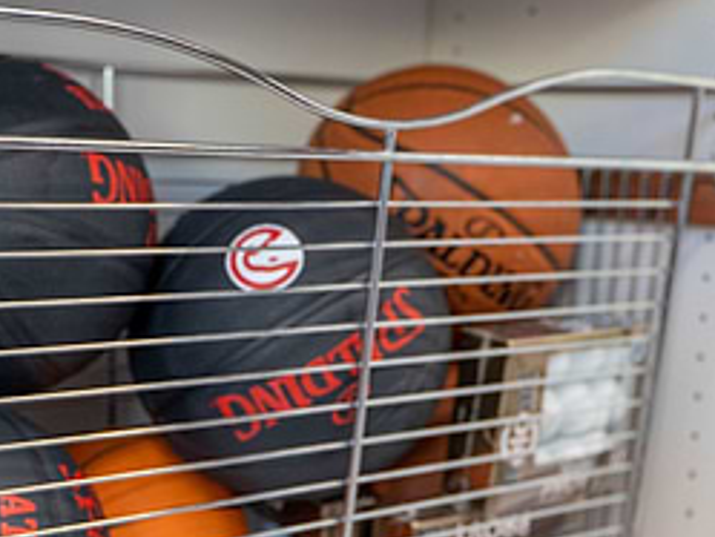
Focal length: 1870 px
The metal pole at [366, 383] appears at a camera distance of 133 centimeters.
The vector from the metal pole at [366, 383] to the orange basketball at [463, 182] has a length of 26 centimeters.
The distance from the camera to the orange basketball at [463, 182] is 152 centimeters.
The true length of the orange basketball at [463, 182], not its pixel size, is 23 centimeters.
